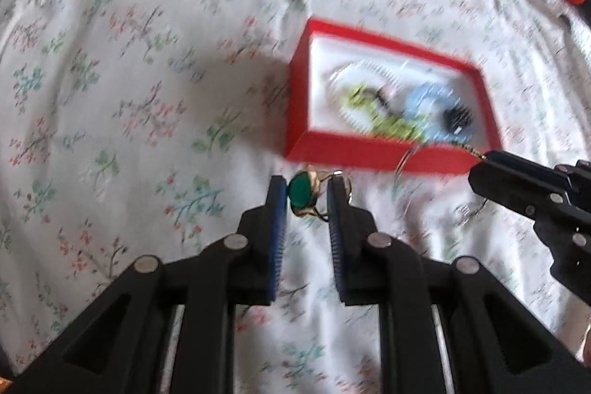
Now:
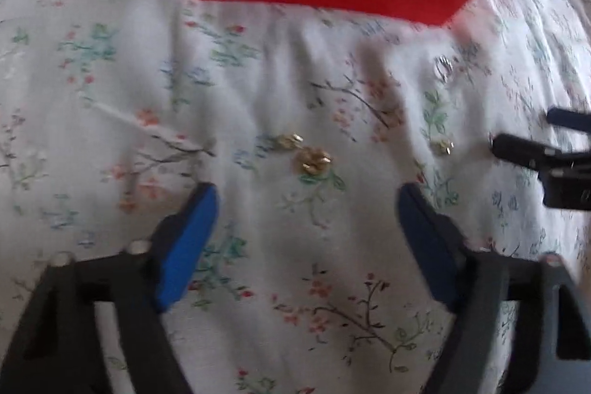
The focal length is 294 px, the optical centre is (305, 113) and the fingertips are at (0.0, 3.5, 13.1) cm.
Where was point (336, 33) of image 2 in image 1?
[388, 195]
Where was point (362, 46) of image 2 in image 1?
[406, 205]
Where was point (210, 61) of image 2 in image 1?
[302, 223]
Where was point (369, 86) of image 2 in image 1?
[410, 236]
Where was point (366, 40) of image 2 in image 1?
[409, 200]
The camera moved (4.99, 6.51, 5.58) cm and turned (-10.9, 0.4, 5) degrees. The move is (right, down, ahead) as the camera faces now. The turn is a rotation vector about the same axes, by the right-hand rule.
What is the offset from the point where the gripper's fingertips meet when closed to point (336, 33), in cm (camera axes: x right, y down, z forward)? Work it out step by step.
Same point in image 1: (388, 195)
Lens distortion: too large to triangulate
Estimated depth ≈ 17.2 cm
Right of the camera = (x − centre x) × depth ÷ focal length = (336 − 305) × 17.2 ÷ 294 = 1.8 cm
Down from the camera = (y − centre y) × depth ÷ focal length = (33 − 113) × 17.2 ÷ 294 = -4.7 cm
Offset = (right, down, depth) − fingertips = (1.8, -4.7, 17.2) − (0.0, 3.5, 13.1) = (1.8, -8.2, 4.1) cm
Would closing now pinch that exact spot? no
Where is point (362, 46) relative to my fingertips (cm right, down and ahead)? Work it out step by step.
Same point in image 1: (406, 205)
Lens distortion: too large to triangulate
Estimated depth ≈ 17.3 cm
Right of the camera ≈ 3.5 cm
Down from the camera ≈ -4.1 cm
Offset = (right, down, depth) − fingertips = (3.5, -4.1, 17.3) − (0.0, 3.5, 13.1) = (3.5, -7.6, 4.2) cm
Would closing now pinch that exact spot? no
